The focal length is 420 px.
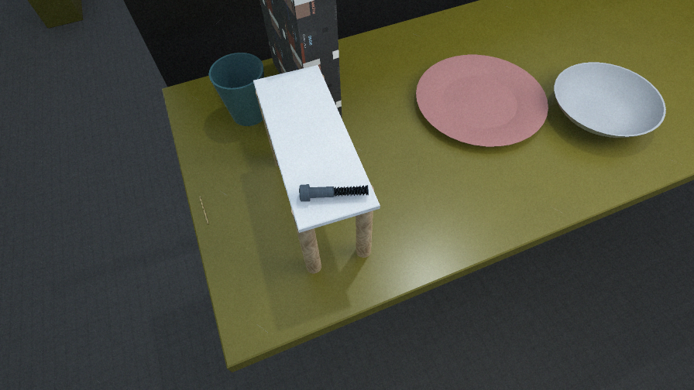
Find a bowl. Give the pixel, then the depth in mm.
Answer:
(609, 100), 733 mm

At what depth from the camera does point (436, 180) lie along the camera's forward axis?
65.3 cm

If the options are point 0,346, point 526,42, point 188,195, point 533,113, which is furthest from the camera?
point 0,346

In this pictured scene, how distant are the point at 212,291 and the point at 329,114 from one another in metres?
0.28

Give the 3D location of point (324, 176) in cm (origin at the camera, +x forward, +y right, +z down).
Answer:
(47.1, -2.5, -2.2)

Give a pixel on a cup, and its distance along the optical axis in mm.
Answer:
(238,76), 713 mm

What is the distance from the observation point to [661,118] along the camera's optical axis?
66.1 centimetres

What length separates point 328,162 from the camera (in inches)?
18.95

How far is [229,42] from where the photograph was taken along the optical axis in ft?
3.02

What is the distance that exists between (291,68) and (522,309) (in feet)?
3.86

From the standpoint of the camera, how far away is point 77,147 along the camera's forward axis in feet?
6.11

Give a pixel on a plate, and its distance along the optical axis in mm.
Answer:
[482, 100], 741 mm

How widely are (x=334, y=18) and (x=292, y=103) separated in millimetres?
129

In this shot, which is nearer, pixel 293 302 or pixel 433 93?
pixel 293 302

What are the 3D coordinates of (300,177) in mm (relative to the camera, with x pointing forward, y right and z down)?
(471, -52, -20)

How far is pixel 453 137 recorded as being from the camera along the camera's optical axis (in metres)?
0.68

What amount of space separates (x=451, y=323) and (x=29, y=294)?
1493 millimetres

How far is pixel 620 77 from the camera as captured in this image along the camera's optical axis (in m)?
0.73

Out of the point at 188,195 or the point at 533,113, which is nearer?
the point at 188,195

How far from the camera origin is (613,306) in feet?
4.64

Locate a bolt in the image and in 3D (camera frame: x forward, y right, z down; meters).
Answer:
[329,191], at (0.442, -0.019, -0.004)
